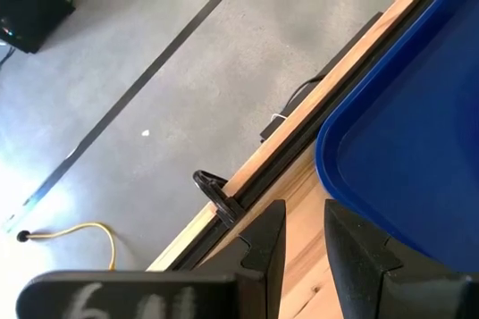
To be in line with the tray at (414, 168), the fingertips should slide 5 in to the right.
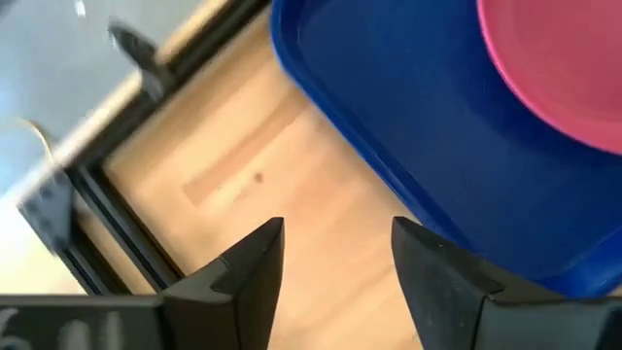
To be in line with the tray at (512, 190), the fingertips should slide 6 in to the right.
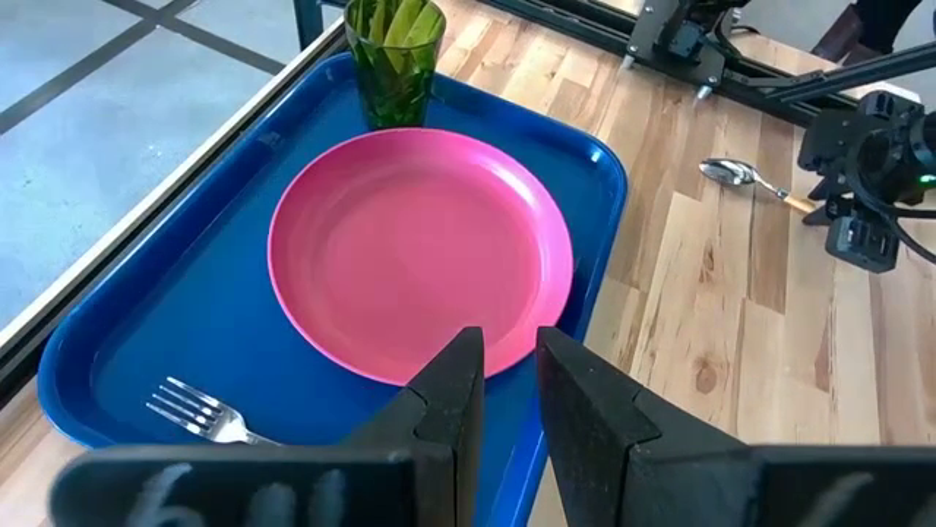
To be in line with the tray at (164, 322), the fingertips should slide 10 in to the left.
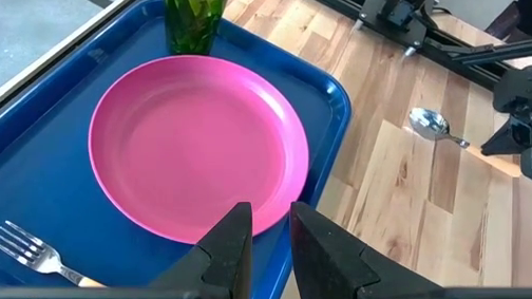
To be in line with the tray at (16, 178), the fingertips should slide 10 in to the left.
